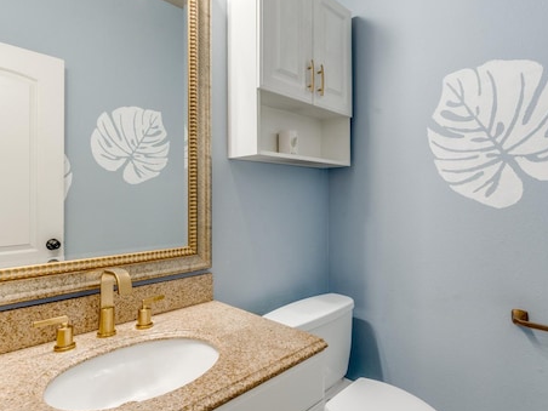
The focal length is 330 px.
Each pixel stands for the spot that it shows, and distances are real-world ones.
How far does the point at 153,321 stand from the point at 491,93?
1454 mm

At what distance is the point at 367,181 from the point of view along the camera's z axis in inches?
62.5

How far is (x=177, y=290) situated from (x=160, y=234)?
0.20 metres

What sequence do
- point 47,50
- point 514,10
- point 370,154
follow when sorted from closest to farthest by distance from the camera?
point 47,50 < point 514,10 < point 370,154

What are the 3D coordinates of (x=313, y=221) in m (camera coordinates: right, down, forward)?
(0.21, 0.08, 1.69)

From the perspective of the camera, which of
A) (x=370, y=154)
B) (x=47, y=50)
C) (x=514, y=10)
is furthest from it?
(x=370, y=154)

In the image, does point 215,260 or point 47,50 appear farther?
point 215,260

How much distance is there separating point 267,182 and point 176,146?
428mm

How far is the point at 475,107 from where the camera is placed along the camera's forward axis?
1.25 m

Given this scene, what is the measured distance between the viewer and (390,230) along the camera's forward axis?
1.50 m

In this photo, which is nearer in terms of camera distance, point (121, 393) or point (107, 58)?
point (121, 393)

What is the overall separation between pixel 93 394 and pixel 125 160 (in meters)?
0.64

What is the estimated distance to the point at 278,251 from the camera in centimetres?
152

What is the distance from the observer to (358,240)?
5.36 feet

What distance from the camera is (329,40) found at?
4.79 ft

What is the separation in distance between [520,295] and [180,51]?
1522mm

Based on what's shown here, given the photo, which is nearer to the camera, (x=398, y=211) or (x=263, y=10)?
(x=263, y=10)

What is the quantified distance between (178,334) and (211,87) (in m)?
0.86

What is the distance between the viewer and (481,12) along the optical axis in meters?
1.24

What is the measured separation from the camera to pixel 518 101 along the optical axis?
3.76ft

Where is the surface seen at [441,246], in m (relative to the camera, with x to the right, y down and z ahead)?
(0.72, 0.18, 1.34)

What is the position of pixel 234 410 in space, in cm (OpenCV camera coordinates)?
(-8, 41, 68)

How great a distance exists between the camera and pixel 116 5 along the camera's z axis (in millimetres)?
1080
